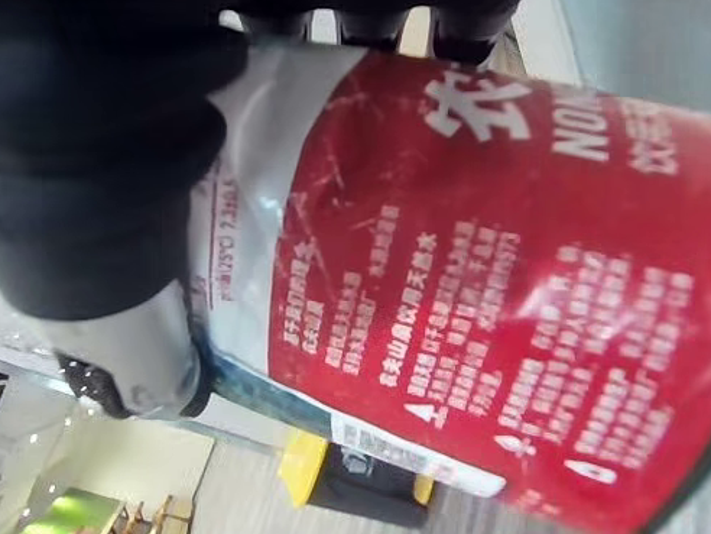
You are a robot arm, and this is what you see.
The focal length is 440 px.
[request] Could you check if point (138,29) is closer to the camera than 0.9 inches?
a. Yes b. No
[reply] b.
[request] camera to point (127,217) distance pls
a. 2.1 inches b. 0.4 inches c. 0.2 inches d. 1.0 inches
[reply] a.
[request] distance from camera to point (406,7)?
a. 5.7 inches b. 1.3 inches c. 2.8 inches d. 0.7 inches
[reply] c.
